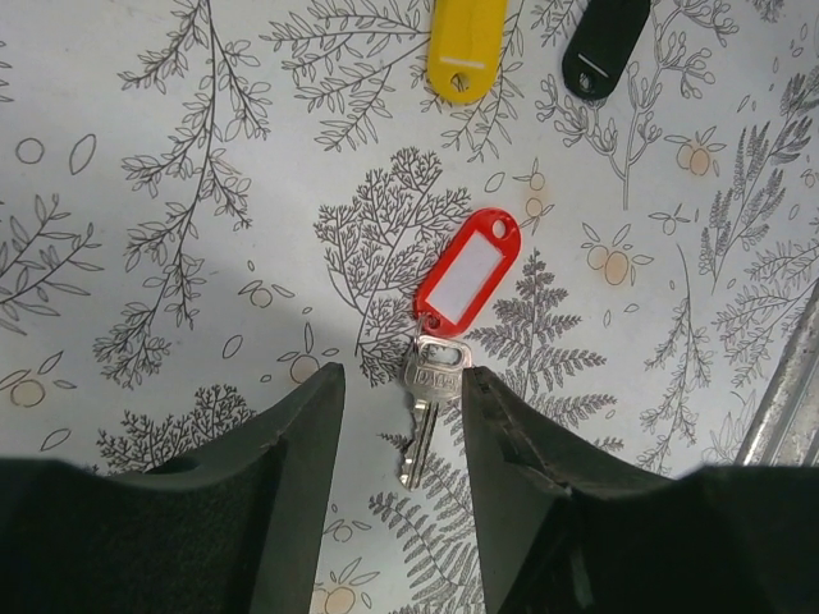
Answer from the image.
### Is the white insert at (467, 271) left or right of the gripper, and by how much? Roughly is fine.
1 inch right

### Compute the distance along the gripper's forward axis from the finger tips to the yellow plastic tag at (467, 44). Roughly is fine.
3 inches

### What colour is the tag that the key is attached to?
The tag attached to the key is red.

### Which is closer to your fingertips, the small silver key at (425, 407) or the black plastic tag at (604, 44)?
the small silver key

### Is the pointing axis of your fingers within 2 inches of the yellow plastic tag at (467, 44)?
nope

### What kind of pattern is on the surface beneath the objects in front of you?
The surface is white with a dark printed pattern of leafy sprigs and small round berries.

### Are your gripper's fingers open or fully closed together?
My gripper's fingers are open, with a gap between them.

